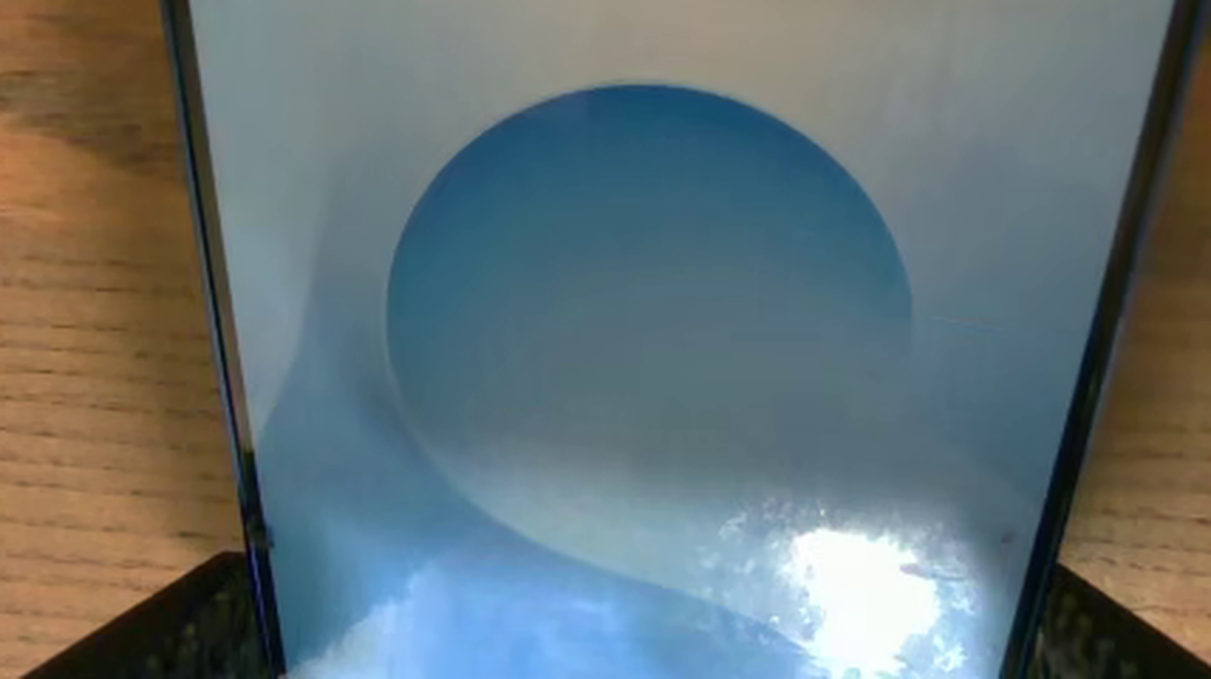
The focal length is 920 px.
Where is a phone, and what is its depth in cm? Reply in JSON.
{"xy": [680, 57], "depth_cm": 7.0}
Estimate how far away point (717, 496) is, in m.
0.082
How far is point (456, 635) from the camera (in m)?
0.089
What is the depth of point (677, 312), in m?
0.077
